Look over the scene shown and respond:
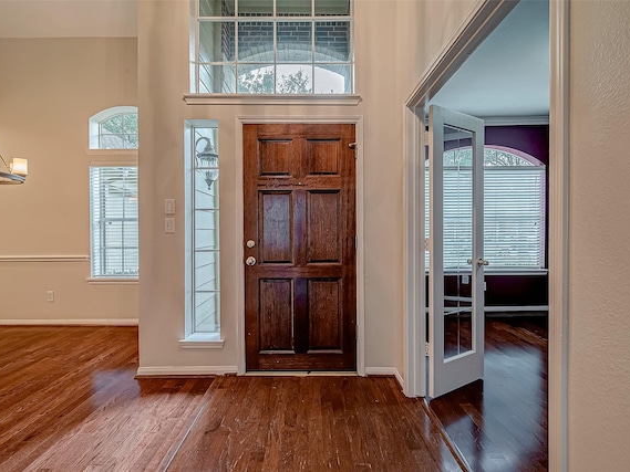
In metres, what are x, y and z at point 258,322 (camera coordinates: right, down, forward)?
(-0.45, 0.69, 2.85)

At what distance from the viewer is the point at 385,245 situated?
2821 mm

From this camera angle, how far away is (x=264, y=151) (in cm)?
283

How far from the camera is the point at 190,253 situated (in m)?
2.90

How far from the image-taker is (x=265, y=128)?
282 centimetres

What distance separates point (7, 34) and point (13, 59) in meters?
0.31

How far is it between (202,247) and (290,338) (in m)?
1.08

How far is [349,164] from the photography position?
9.26 ft

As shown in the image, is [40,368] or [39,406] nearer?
[39,406]

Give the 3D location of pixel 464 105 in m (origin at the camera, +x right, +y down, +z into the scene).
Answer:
(1.81, -1.58, 4.35)

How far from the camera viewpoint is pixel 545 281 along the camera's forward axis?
4.68 m

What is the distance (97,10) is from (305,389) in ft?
15.9

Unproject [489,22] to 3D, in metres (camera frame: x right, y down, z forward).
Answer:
(0.72, -0.87, 1.47)

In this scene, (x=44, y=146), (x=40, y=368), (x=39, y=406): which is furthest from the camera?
(x=44, y=146)

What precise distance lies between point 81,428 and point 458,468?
2.12 meters

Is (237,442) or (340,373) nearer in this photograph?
(237,442)

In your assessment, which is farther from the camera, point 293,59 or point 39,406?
point 293,59

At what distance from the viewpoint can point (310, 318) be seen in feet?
9.41

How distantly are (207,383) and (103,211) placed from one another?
3.00 meters

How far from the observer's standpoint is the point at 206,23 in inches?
123

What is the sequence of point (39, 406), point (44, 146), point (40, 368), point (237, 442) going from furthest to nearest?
point (44, 146) → point (40, 368) → point (39, 406) → point (237, 442)

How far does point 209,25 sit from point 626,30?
126 inches

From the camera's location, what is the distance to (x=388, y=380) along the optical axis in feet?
9.01
